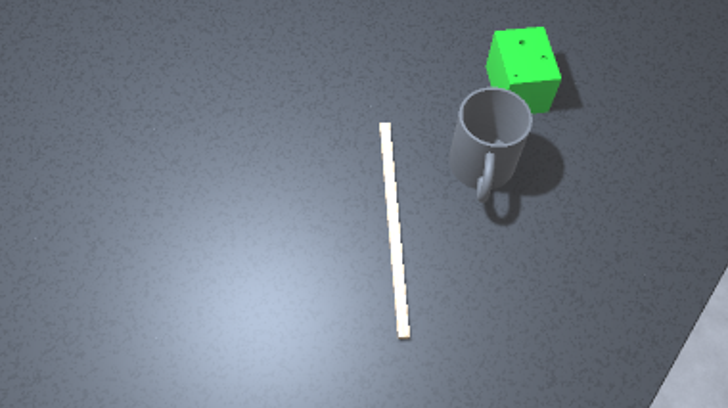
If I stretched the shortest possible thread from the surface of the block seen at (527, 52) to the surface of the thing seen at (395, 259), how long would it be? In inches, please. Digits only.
5.0

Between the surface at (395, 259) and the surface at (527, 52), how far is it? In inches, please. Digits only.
10.7

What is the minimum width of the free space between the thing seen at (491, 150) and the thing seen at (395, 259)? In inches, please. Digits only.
2.4

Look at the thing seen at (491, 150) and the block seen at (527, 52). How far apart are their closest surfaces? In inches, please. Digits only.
1.1

